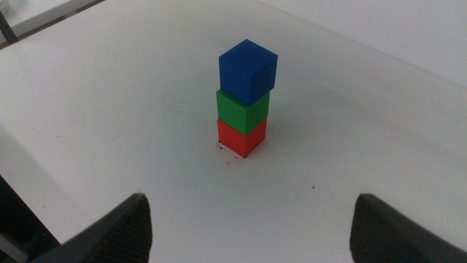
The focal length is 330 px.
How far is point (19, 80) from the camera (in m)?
0.564
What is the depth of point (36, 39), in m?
0.640
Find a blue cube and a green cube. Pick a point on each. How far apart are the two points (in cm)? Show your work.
Blue cube: at (249, 61), depth ≈ 37.2 cm
Green cube: at (241, 116), depth ≈ 40.9 cm
Gap in the image plane ≈ 6.0 cm
Depth gap = 40.9 − 37.2 = 3.7 cm
Total distance = √(gap in the image plane² + depth gap²) = √(6.0² + 3.7²) = 7.0 cm
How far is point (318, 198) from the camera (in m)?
0.430
